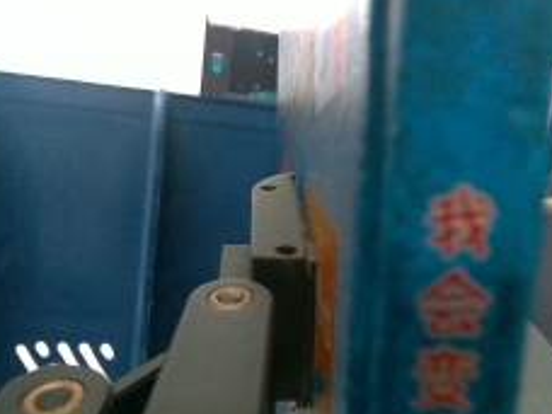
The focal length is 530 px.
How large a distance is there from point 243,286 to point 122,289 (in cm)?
21.0

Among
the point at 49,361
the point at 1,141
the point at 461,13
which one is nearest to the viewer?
the point at 461,13

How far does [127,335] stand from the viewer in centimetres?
28.3

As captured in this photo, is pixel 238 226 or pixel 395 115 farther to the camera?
pixel 238 226

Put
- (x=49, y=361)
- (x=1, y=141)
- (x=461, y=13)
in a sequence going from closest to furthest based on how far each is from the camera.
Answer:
(x=461, y=13), (x=1, y=141), (x=49, y=361)

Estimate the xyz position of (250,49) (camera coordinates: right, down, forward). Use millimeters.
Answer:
(-77, -484, 1641)

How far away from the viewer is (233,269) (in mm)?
97

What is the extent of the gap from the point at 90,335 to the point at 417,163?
269 mm

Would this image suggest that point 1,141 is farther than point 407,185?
Yes

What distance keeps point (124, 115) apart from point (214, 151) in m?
0.05

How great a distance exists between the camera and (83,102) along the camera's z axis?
0.834 feet

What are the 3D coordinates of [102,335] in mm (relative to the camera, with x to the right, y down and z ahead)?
(-93, 69, 281)

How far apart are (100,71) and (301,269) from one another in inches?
55.37

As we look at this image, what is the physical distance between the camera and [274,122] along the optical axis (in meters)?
0.27

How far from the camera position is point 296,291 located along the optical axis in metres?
0.09

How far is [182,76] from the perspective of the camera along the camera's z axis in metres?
1.52

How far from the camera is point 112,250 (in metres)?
0.27

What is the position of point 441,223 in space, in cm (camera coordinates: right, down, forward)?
(1.5, 0.2, 4.7)

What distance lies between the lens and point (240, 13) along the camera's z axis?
1.59 m

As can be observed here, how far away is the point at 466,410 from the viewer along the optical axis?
50 mm

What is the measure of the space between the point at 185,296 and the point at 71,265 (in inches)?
2.40
